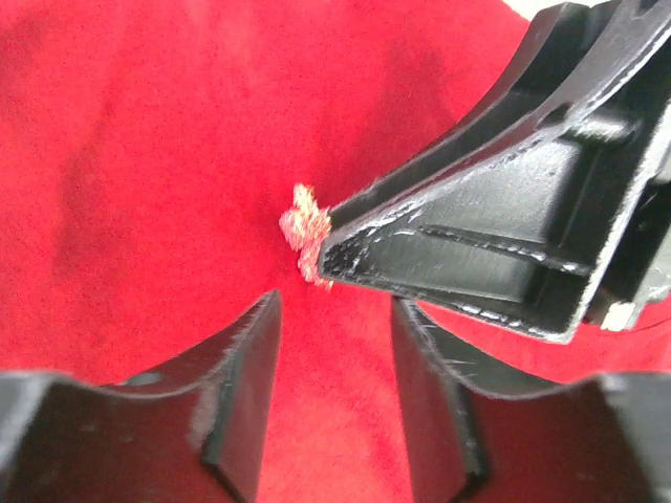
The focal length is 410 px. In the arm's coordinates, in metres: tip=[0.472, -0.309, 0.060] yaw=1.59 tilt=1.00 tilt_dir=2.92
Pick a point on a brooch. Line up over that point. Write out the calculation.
Brooch: at (305, 233)
Going straight down, the gripper lands at: (303, 299)
Offset right in the image ≈ -0.006 m
Offset up in the image ≈ 0.027 m
Image right, in the arm's axes = (cos(yaw), sin(yaw)) = (cos(1.59), sin(1.59)) = (-0.019, 1.000)
Image up, in the arm's axes = (-sin(yaw), cos(yaw)) = (-1.000, -0.019)
Move = offset right × image right + offset up × image up = -0.006 × (-0.019, 1.000) + 0.027 × (-1.000, -0.019) = (-0.027, -0.007) m
Target = tip + move = (0.472, -0.309) + (-0.027, -0.007) = (0.445, -0.316) m
Length of the move = √((-0.027)² + (-0.007)²) = 0.028 m
Lined up to begin with (within 0.02 m)? 0.028 ≥ 0.02, so no
